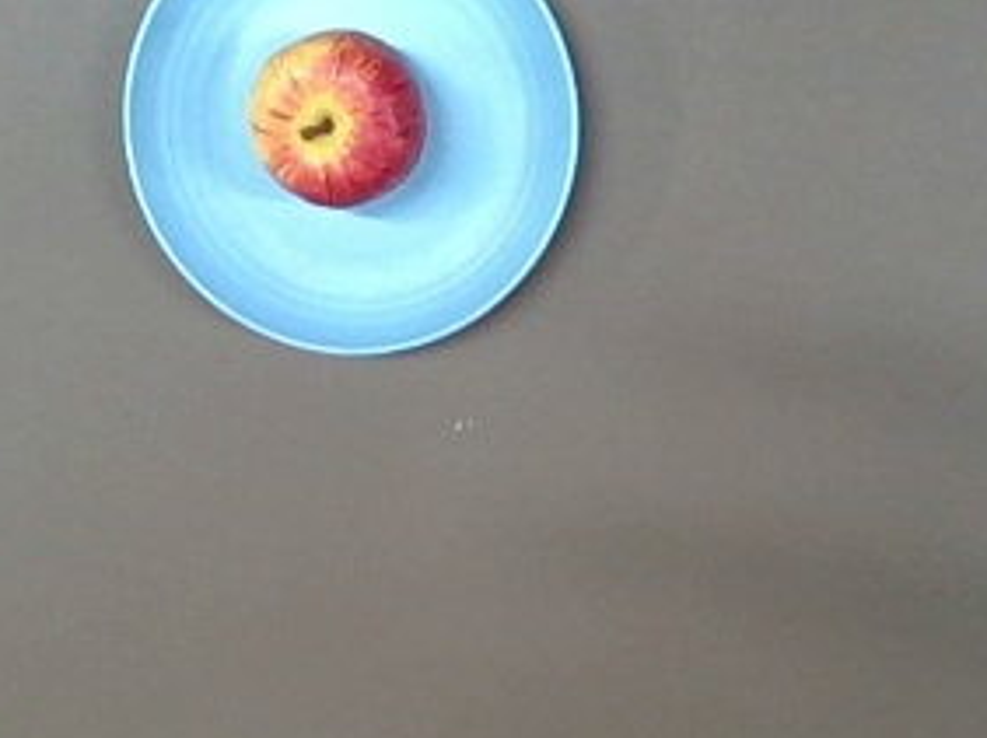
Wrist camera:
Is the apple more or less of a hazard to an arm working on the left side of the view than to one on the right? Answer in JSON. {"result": "more"}
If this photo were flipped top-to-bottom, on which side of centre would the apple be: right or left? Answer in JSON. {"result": "left"}
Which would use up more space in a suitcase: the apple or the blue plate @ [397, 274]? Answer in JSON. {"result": "the blue plate"}
